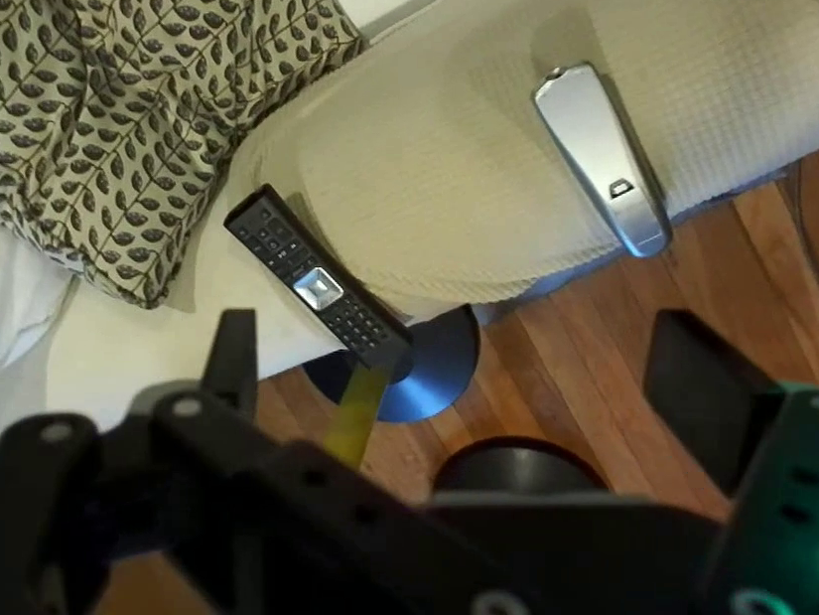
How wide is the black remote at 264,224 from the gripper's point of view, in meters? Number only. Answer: 0.046
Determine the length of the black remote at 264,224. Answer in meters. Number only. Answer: 0.196
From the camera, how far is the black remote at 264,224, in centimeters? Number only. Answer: 58.8
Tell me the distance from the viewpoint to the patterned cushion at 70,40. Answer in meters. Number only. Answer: 0.646
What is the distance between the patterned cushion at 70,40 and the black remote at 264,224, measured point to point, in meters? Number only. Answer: 0.248
